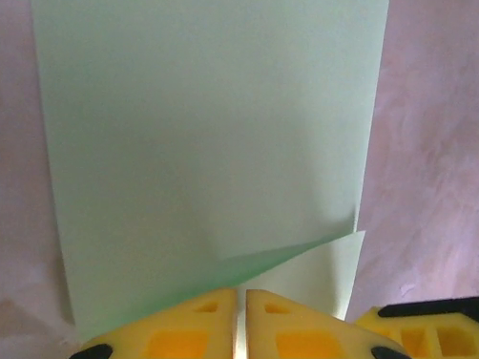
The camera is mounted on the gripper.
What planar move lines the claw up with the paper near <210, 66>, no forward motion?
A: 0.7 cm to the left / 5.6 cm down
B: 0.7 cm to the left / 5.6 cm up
B
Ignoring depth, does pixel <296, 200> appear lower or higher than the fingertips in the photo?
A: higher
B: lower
A
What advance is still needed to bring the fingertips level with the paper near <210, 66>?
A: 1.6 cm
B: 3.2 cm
A
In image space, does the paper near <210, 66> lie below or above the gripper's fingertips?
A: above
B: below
A
